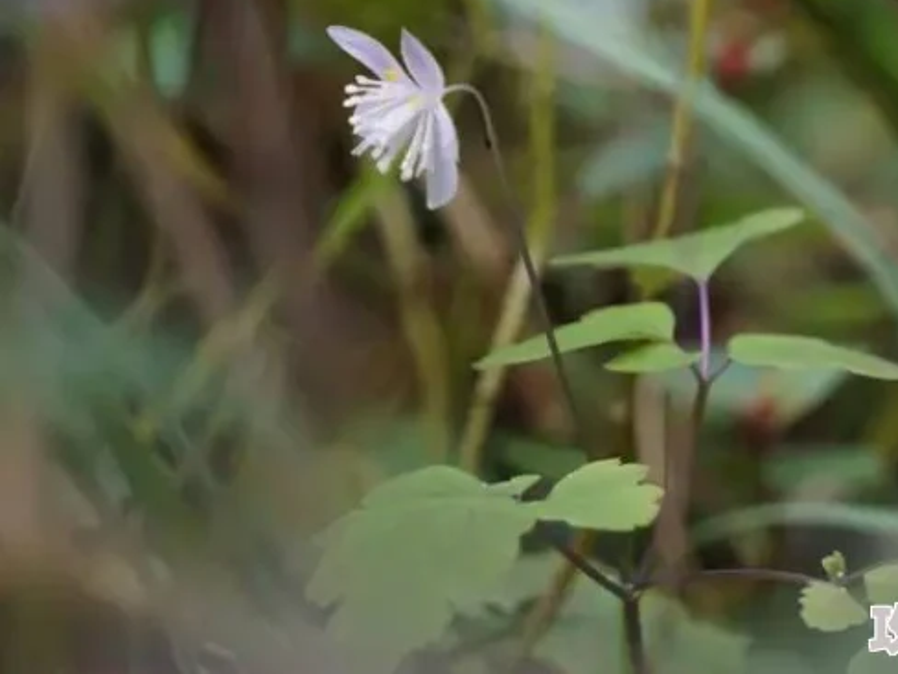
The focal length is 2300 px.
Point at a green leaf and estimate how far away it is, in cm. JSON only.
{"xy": [690, 245], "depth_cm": 25.2}
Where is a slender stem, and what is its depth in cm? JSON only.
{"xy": [523, 247], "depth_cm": 25.4}
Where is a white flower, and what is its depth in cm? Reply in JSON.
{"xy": [402, 113], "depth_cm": 24.5}
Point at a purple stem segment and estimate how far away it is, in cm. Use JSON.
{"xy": [705, 328], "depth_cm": 24.9}
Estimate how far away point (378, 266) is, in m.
0.260
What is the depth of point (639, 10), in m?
0.260
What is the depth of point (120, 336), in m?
0.258
